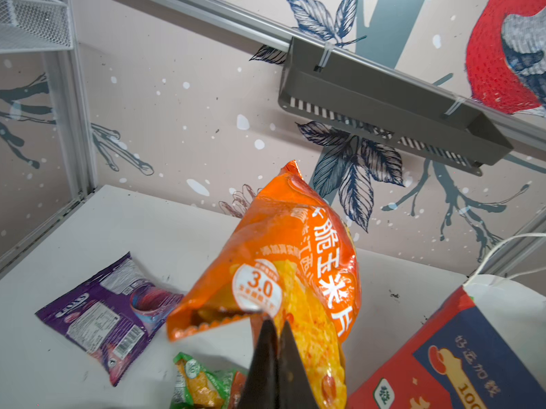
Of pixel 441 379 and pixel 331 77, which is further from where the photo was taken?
pixel 331 77

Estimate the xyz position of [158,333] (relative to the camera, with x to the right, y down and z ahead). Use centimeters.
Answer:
(-18.4, 19.4, 37.6)

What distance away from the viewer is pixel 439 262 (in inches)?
29.79

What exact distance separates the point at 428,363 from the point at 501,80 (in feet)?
1.816

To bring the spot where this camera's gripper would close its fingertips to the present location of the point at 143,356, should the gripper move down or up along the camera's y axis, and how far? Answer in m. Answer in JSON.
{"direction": "down", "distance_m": 0.163}

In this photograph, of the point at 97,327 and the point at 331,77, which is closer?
the point at 97,327

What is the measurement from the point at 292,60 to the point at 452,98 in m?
0.337

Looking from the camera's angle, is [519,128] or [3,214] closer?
[3,214]

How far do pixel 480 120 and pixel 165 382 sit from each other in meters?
0.694

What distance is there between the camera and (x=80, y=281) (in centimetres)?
40.0

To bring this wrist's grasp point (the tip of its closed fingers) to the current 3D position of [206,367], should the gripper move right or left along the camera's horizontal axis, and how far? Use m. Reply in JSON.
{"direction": "left", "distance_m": 0.101}

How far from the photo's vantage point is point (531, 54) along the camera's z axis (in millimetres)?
447

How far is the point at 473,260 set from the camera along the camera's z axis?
2.449 feet

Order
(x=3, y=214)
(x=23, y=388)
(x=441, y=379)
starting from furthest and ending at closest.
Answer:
1. (x=3, y=214)
2. (x=23, y=388)
3. (x=441, y=379)

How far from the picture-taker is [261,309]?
0.250ft

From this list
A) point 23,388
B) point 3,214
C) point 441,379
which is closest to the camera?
point 441,379

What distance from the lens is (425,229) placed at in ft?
2.265

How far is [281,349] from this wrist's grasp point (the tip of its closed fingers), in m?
0.019

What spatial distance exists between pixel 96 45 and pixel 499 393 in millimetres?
731

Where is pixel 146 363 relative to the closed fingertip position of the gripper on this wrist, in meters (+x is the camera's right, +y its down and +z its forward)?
(-0.184, 0.169, 0.248)

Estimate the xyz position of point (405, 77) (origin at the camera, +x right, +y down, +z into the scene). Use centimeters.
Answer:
(24.9, -22.2, 42.5)

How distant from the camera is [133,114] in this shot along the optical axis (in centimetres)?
51.2

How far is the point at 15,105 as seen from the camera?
39.1cm

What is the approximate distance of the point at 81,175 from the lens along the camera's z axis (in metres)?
0.553

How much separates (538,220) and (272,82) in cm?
81.0

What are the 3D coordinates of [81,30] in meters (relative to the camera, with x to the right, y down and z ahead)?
(-0.360, -0.307, 0.427)

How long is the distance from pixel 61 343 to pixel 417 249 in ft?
2.818
